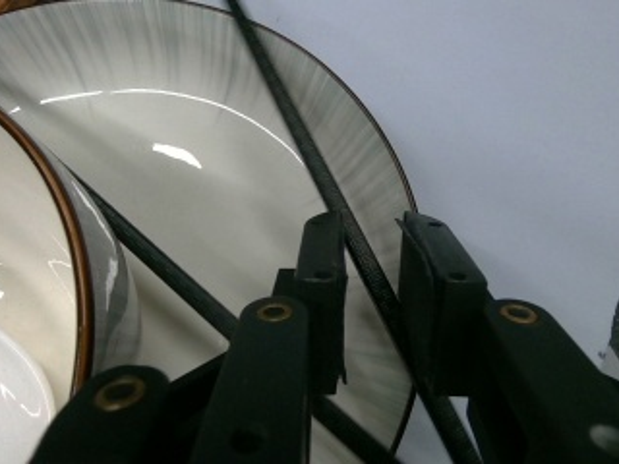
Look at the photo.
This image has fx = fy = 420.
For this image, determine the depth of the spot at pixel x=523, y=118.
[A] 9.8 cm
[B] 15.6 cm
Answer:
[B]
For this image, determine the depth of the spot at pixel x=277, y=362.
[A] 15.6 cm
[B] 9.7 cm
[C] 6.0 cm
Answer:
[C]
For this image, determine the depth of the spot at pixel x=115, y=308.
[A] 16.1 cm
[B] 7.9 cm
Answer:
[B]
For this image, determine the depth of the spot at pixel x=207, y=294.
[A] 19.9 cm
[B] 12.9 cm
Answer:
[B]
For this image, determine the depth of the spot at pixel x=93, y=273.
[A] 3.4 cm
[B] 6.9 cm
Answer:
[B]
For this image, determine the depth of the spot at pixel x=436, y=196.
[A] 14.8 cm
[B] 22.3 cm
Answer:
[A]
Length of the straight line joining the spot at pixel x=93, y=273 and the spot at pixel x=12, y=107?
[A] 10.8 cm
[B] 5.8 cm
[C] 1.7 cm
[D] 3.1 cm
Answer:
[A]
